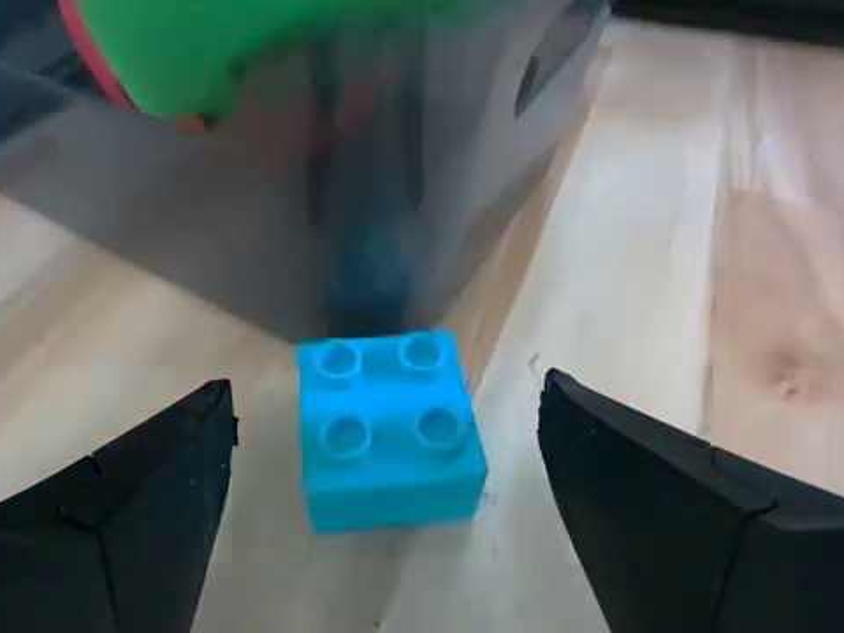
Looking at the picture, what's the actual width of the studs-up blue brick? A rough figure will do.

My estimate is 3 cm.

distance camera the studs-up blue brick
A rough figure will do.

10 cm, roughly.

